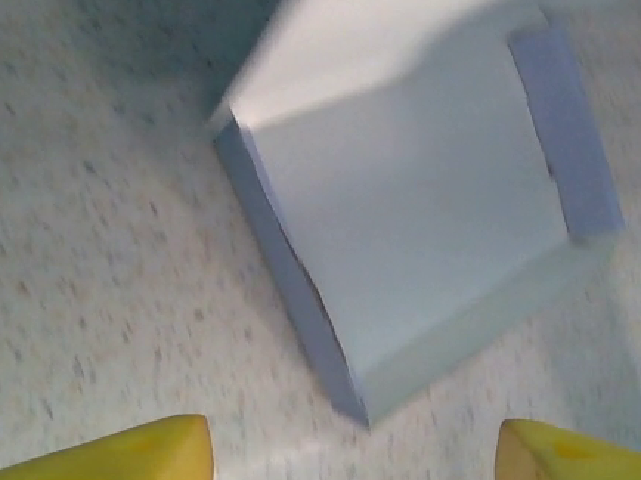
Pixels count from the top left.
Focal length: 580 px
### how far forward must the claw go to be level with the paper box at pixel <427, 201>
8.6 inches.

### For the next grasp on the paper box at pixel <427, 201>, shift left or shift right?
Right.

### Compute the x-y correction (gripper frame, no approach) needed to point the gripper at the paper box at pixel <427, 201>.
1.5 inches to the right, 2.0 inches down.

